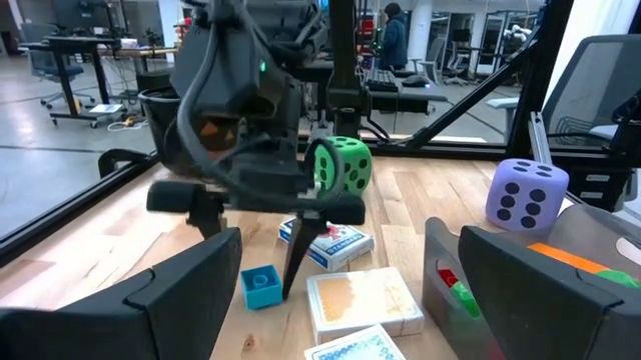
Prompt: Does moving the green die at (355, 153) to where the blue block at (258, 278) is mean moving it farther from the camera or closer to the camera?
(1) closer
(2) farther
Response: (1) closer

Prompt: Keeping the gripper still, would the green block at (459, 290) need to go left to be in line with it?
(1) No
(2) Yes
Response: (2) Yes

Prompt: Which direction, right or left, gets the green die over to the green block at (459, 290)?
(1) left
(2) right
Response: (2) right

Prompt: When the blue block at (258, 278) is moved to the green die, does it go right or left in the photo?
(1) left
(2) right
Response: (2) right

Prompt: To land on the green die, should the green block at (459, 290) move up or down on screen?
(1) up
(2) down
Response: (1) up

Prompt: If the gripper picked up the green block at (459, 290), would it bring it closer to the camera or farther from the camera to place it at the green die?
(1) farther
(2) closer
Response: (1) farther

